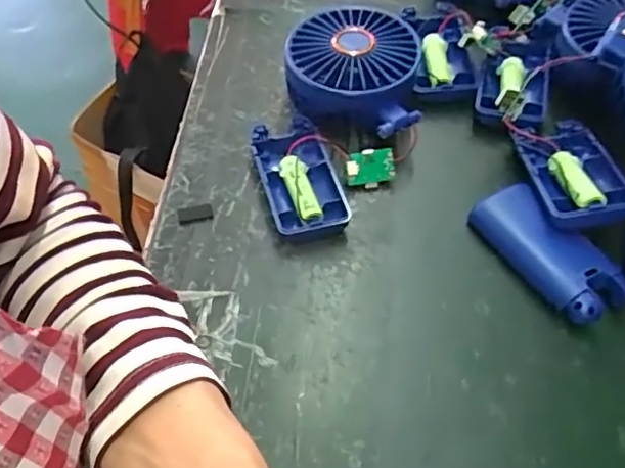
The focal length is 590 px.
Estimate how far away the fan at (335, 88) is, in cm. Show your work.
Edges: (376, 8), (290, 239)
Real size ≈ 16.3 cm
Apparent size = √((376 − 290)² + (239 − 8)²) = 246 px
Depth = focal length × real size ÷ apparent size = 590 × 16.3 ÷ 246 = 39.1 cm
